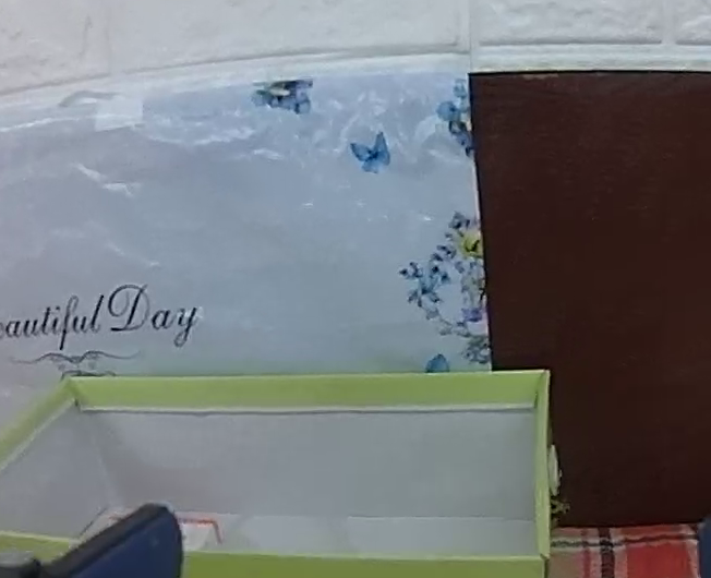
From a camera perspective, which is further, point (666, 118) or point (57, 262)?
point (57, 262)

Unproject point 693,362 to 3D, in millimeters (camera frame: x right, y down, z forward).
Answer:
(173, 38, 392)

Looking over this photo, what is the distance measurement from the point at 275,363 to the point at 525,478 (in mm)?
147

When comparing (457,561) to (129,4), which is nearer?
(457,561)

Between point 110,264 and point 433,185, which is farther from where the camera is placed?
point 110,264

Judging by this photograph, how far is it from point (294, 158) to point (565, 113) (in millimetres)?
136

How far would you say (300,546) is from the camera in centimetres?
43.2

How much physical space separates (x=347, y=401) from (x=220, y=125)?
0.16 meters

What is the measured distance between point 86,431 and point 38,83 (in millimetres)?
210

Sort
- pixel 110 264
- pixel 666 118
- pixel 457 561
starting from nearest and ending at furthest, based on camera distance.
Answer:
pixel 457 561, pixel 666 118, pixel 110 264

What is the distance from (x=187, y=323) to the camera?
1.448ft

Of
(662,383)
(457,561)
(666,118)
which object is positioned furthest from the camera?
(662,383)

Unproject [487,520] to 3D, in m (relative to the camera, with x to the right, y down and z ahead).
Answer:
(0.071, 0.127, 0.428)

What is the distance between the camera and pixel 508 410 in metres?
0.41

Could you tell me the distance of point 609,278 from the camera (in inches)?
15.40

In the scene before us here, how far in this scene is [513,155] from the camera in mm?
387

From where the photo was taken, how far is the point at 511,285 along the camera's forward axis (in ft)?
1.32

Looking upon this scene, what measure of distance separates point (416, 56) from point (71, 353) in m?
0.26

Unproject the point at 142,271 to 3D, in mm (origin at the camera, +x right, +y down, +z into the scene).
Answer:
(-118, -10, 439)

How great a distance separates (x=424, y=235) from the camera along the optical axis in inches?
15.93

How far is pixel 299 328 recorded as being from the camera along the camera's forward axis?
0.43 metres

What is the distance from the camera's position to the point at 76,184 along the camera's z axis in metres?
0.43

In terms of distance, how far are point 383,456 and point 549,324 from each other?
4.46 inches
